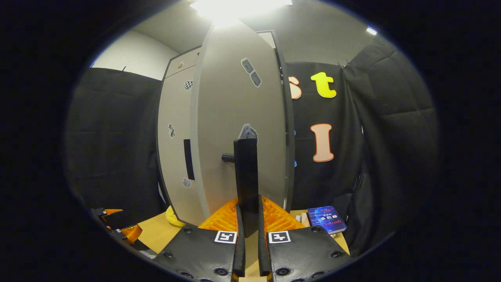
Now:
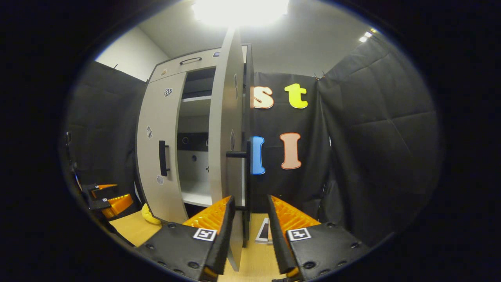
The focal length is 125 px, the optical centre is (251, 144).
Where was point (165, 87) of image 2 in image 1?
[185, 80]
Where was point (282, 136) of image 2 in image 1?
[312, 127]
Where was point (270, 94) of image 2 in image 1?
[296, 83]
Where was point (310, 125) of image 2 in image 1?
[341, 115]
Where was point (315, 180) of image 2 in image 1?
[347, 174]
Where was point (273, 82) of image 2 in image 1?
[297, 71]
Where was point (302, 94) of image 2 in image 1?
[329, 83]
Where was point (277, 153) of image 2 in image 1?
[308, 145]
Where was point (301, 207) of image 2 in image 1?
[331, 202]
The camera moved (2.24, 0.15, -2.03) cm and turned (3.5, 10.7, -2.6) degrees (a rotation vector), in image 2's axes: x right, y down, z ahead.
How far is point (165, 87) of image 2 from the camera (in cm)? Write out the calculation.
Same point in image 1: (185, 80)
Lens distortion: too large to triangulate
Depth by eye: about 14.9 cm
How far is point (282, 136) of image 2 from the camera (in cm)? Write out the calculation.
Same point in image 1: (312, 127)
Lens distortion: too large to triangulate
Depth by eye: about 37.0 cm
